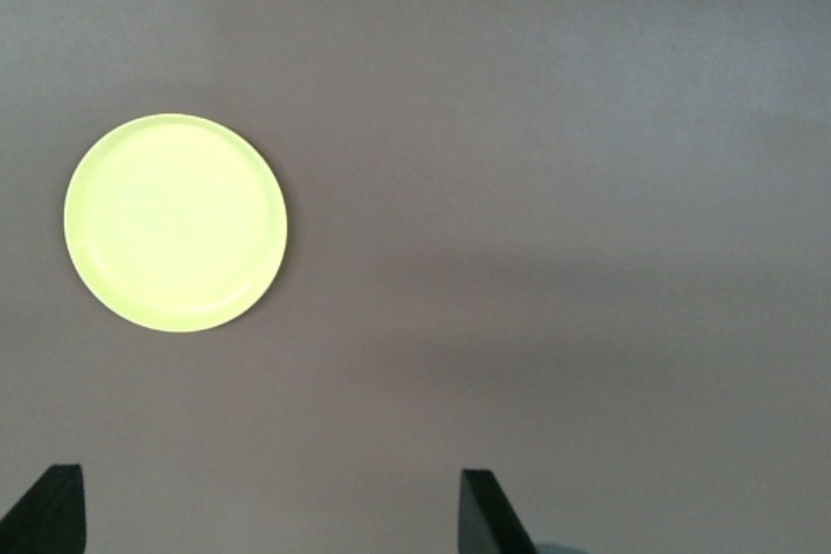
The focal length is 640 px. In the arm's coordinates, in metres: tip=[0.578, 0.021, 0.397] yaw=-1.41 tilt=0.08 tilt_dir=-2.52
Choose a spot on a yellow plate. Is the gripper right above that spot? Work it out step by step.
Yellow plate: at (175, 223)
Spot straight below the gripper: (287, 237)
Offset right in the picture ~ -0.095 m
Offset up in the picture ~ 0.014 m
Picture right, in the arm's axes = (cos(yaw), sin(yaw)) = (cos(-1.41), sin(-1.41)) = (0.160, -0.987)
Picture up, in the arm's axes = (-sin(yaw), cos(yaw)) = (0.987, 0.160)
Move = offset right * picture right + offset up * picture up = -0.095 * (0.160, -0.987) + 0.014 * (0.987, 0.160) = (-0.001, 0.096) m
New position = tip + move = (0.578, 0.021) + (-0.001, 0.096) = (0.577, 0.117) m
Length of the move = sqrt((-0.001)**2 + 0.096**2) = 0.096 m
Lined up (within 0.02 m)? 0.096 >= 0.02, so no
